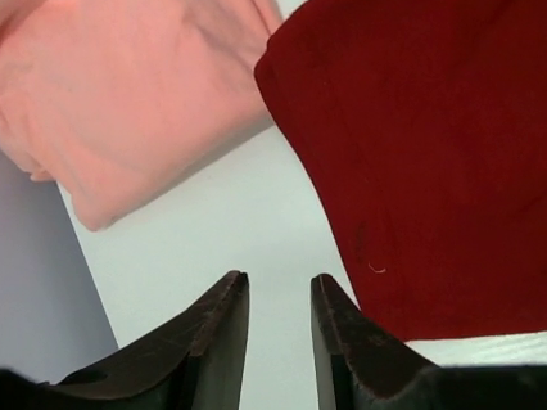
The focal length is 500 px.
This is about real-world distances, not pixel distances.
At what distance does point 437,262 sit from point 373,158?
6.1cm

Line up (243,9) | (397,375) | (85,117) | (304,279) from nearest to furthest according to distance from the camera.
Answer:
(397,375) < (243,9) < (304,279) < (85,117)

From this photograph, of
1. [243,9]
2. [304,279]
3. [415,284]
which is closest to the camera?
[415,284]

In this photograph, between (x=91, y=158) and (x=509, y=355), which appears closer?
(x=509, y=355)

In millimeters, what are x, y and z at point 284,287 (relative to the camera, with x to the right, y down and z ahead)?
(7, 51, 309)

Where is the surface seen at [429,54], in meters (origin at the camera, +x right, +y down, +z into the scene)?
(0.072, -0.069, 0.229)

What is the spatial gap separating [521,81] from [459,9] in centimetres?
4.2

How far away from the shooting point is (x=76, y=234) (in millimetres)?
414

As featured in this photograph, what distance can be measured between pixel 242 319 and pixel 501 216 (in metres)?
0.137

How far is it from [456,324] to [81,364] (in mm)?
313

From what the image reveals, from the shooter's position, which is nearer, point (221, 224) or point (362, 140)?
point (362, 140)

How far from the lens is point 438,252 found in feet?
0.784

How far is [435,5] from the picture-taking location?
0.732ft

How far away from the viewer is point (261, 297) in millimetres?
320

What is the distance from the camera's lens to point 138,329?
1.292 ft

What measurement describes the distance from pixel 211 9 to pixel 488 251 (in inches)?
7.37

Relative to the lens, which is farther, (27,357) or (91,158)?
(27,357)

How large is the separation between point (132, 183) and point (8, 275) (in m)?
0.150

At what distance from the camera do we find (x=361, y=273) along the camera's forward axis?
10.43 inches

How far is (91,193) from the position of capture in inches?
13.91

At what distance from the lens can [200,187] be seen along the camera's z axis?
333 mm

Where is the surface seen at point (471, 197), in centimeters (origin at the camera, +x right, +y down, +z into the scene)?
(9.2, -0.3, 22.8)

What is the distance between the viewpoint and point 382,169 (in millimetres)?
252
